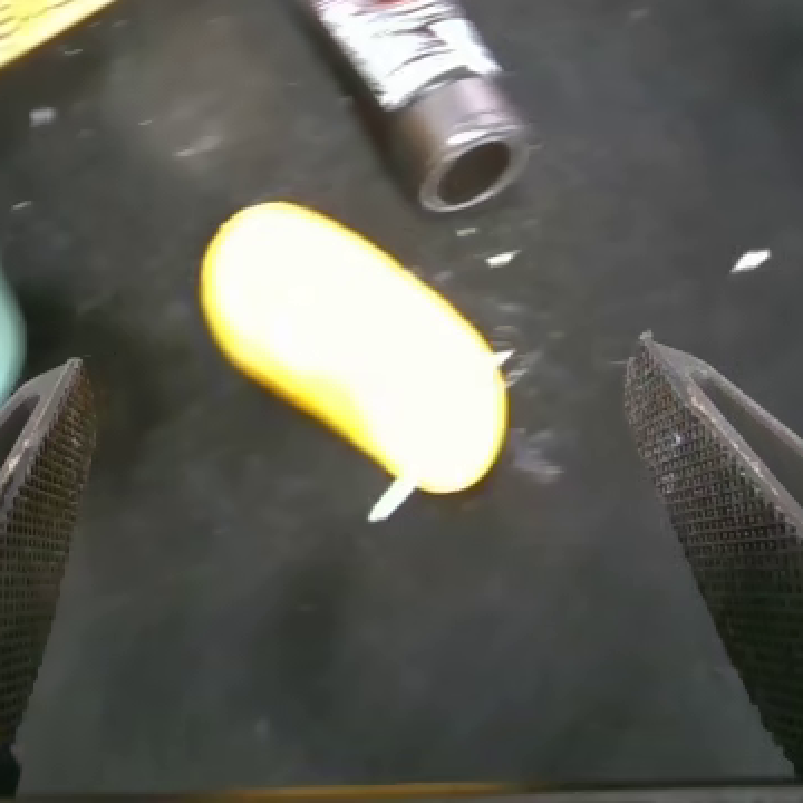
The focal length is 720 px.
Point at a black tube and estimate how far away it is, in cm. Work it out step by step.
Pixel: (411, 47)
Opposite edges: (377, 111), (485, 49)
Size in the image = √((485 − 377)² + (111 − 49)²) = 125 px
True size ≈ 4.9 cm
Distance = focal length × true size / size in the image = 720 × 4.9 / 125 = 28.2 cm
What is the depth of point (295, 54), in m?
0.311
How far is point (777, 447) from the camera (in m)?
0.091
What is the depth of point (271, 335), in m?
0.234
